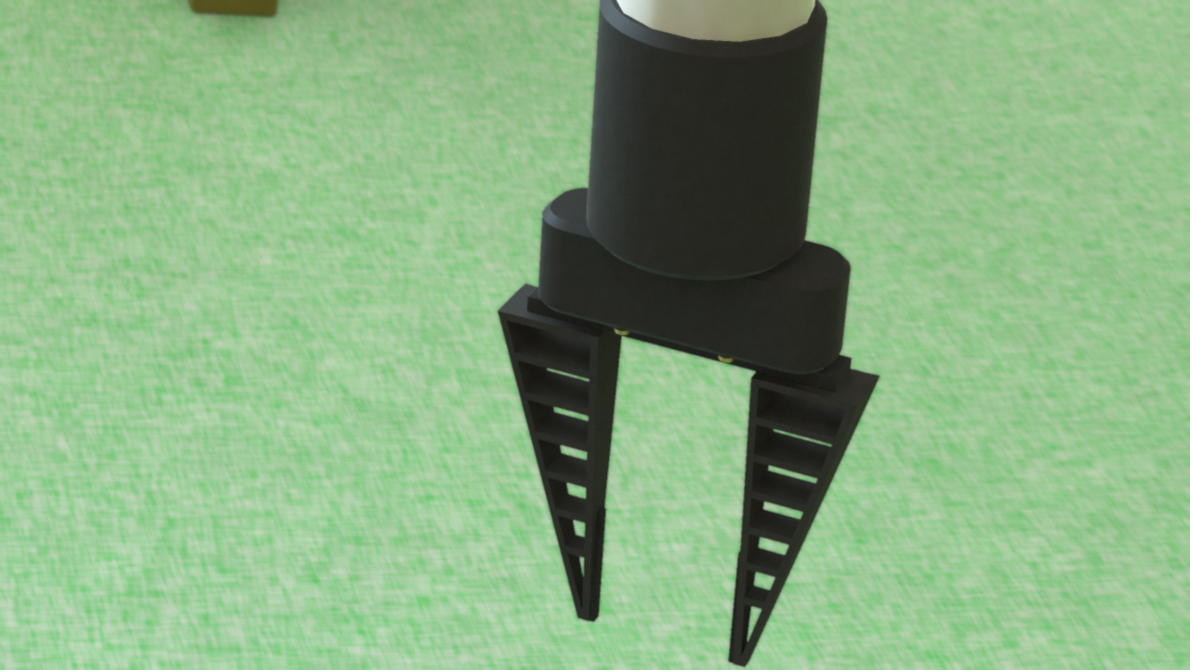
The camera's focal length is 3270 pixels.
Taking 1 metre as the threshold, is the spot at pixel <579, 492> beyond it from the camera?
Yes.
What's the range from the camera to the spot at pixel <633, 330> in m?
0.98 metres.
Estimate the distance from the camera to the spot at pixel <992, 35>. Measure in m.
3.98 metres.
Between the spot at pixel <768, 62> and the spot at pixel <992, 35>, what's the distance in m?
3.11 metres.
Which is nearer in depth, the spot at pixel <879, 395> or the spot at pixel <768, 62>?
The spot at pixel <768, 62>.
Distance from camera to the spot at pixel <437, 328>: does it exceed 4.4 metres?
No.
I need the actual distance from the spot at pixel <879, 395> to the spot at pixel <1175, 448>, not the on-screen one. Measure in m.
0.28 metres.
What distance is the spot at pixel <1175, 448> from the camera at in m?
3.04 metres.
